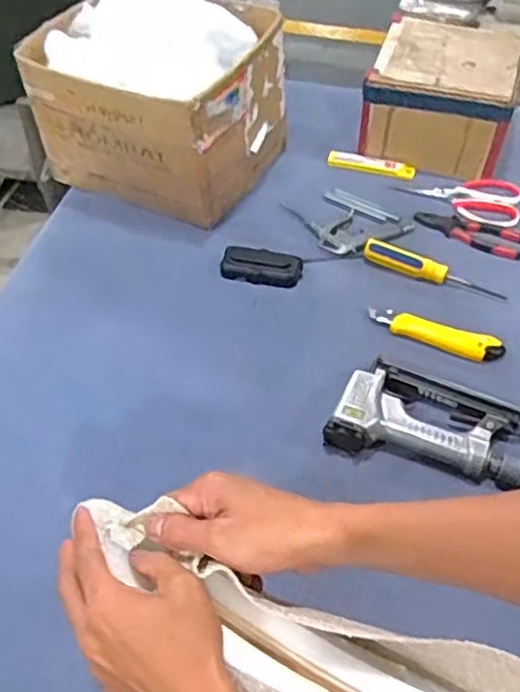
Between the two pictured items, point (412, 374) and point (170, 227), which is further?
point (170, 227)

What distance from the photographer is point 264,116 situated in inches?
39.81

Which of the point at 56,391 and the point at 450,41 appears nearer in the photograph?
the point at 56,391

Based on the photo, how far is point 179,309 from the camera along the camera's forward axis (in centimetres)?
89.9

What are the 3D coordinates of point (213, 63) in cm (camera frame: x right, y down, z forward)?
(-6.1, -37.4, 94.4)

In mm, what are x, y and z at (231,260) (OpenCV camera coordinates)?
(-39, -115, 944)

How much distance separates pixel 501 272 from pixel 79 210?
2.035 feet

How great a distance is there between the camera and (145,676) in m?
0.362

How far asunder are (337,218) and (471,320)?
25.0 centimetres

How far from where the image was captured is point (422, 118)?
1026 mm

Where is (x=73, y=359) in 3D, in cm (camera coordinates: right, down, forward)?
(-23.2, 1.8, 84.0)

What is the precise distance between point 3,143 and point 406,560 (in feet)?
5.513

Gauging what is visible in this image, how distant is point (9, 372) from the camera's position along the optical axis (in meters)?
0.822

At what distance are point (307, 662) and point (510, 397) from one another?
0.505 metres

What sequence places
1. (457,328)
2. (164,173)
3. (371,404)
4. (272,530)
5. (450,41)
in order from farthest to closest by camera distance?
(450,41) > (164,173) > (457,328) > (371,404) > (272,530)

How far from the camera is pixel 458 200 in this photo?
3.400 ft

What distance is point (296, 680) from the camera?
39.1cm

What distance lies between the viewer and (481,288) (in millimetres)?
916

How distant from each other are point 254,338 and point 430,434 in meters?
0.265

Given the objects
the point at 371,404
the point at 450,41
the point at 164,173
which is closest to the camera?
the point at 371,404

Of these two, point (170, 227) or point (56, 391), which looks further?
point (170, 227)

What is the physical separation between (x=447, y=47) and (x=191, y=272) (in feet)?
1.752

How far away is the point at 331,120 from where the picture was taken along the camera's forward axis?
1158 mm
